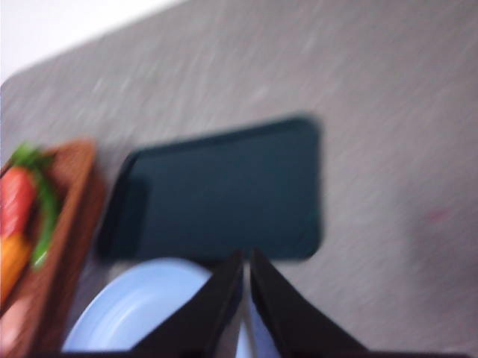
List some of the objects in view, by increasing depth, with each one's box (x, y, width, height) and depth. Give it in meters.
1. light blue plate: [63, 258, 189, 100], 0.323 m
2. brown wooden tray: [1, 139, 104, 219], 0.333 m
3. dark green tray: [99, 115, 222, 146], 0.357 m
4. red chili pepper: [0, 166, 36, 73], 0.436 m
5. green chili pepper: [10, 143, 50, 126], 0.448 m

